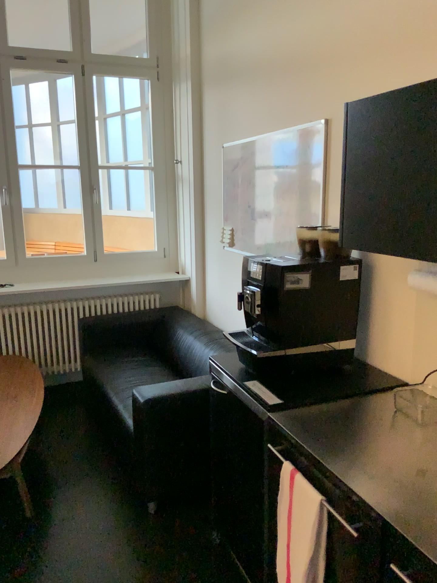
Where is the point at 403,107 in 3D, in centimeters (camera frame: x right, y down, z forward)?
(48, -46, 125)

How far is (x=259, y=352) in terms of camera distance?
1.88 metres

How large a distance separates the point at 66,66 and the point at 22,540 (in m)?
3.32

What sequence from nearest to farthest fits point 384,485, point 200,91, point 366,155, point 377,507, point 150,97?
point 377,507 → point 384,485 → point 366,155 → point 200,91 → point 150,97

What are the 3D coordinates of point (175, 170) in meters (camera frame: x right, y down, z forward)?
(-0.36, -0.97, 4.10)

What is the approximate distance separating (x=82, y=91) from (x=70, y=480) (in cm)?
293

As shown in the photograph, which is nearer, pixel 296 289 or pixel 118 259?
pixel 296 289

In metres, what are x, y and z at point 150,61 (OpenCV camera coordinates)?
(-0.58, -1.91, 4.14)

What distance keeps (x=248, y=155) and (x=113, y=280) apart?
1.70m

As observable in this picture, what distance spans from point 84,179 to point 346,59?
2.62 m

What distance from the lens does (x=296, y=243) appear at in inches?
95.4

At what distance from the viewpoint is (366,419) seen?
5.07ft

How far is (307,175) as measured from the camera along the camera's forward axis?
2.33 meters

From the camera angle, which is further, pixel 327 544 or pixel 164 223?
pixel 164 223

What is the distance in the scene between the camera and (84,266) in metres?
4.11

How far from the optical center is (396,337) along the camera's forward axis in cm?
185

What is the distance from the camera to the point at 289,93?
242cm

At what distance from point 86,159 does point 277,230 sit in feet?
6.90

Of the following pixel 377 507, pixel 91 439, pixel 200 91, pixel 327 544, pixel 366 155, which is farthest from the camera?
pixel 200 91

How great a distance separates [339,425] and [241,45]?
232cm

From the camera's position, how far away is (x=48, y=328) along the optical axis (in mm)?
3963

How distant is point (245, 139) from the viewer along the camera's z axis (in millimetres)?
2906

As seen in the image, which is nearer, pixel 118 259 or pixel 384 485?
pixel 384 485
